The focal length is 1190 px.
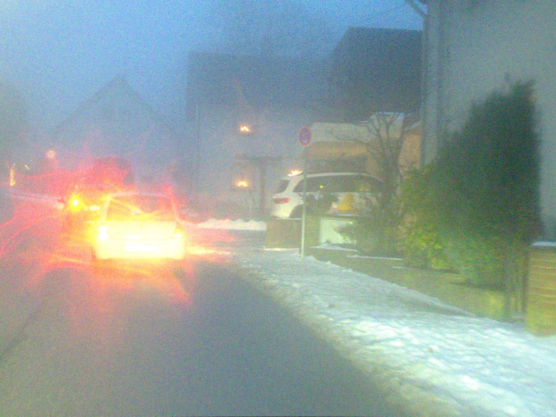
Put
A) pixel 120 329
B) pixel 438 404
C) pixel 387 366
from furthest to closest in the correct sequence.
pixel 120 329
pixel 387 366
pixel 438 404

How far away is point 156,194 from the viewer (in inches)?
798

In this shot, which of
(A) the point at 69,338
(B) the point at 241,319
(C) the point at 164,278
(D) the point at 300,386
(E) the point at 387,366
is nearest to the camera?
(D) the point at 300,386

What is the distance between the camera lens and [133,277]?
19.7 m

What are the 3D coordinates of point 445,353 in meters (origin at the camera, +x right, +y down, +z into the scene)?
(1.52, 1.31, 10.81)

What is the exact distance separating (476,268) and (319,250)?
10.3m

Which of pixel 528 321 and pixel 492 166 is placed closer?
pixel 528 321

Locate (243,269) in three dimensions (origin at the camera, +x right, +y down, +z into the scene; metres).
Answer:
(-0.62, 1.10, 21.64)

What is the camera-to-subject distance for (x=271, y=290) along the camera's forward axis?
17243 mm

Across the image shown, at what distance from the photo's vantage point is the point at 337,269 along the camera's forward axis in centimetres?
2116

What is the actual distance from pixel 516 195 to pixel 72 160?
2372 inches

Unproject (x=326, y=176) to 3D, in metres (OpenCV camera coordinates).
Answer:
(1.05, -0.67, 25.52)

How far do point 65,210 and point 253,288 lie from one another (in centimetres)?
1652

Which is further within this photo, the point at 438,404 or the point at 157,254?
the point at 157,254

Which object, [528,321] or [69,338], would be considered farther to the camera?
[528,321]

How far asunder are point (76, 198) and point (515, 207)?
20.4m

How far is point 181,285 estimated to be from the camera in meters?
19.8

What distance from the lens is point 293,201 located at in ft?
99.3

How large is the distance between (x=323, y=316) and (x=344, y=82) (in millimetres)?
9200

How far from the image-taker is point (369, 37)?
3295 centimetres

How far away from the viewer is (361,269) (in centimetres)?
2092

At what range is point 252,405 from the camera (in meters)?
8.42

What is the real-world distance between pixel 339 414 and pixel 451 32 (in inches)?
718
